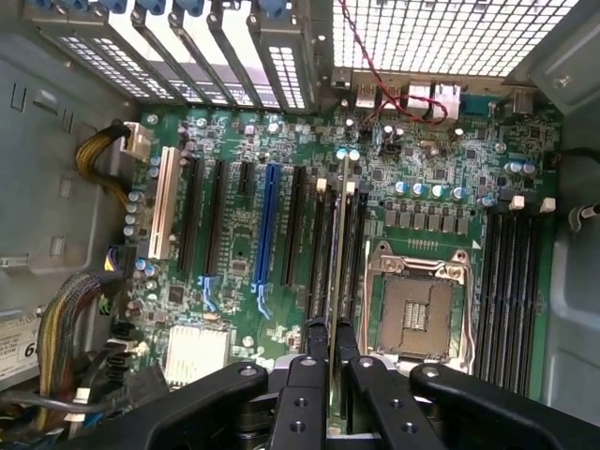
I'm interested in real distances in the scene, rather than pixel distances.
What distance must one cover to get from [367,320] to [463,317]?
0.224 ft

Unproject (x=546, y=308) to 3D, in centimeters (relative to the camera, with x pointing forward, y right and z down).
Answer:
(25.8, 17.5, 5.6)

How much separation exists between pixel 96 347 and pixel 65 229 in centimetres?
10.4

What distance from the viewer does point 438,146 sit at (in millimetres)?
275

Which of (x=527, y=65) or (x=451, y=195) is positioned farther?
(x=451, y=195)

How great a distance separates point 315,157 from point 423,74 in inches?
3.69

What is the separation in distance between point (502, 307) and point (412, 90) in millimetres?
165

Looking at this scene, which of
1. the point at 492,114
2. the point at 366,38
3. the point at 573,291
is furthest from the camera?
the point at 492,114

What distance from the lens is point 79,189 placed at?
0.251m

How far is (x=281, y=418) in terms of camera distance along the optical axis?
3.12 inches

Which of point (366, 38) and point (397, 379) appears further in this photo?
point (366, 38)

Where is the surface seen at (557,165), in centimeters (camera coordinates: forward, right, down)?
(26.3, 18.6, -4.6)

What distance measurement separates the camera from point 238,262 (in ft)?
0.936

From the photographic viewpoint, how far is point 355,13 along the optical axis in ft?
0.613

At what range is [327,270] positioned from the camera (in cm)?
27.4

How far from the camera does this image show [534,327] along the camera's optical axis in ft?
0.845

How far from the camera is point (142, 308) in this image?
0.291 meters

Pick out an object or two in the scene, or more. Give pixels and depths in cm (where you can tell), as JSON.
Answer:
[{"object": "empty processor socket", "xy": [412, 314], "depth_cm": 26.8}, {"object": "ram", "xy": [339, 244]}]
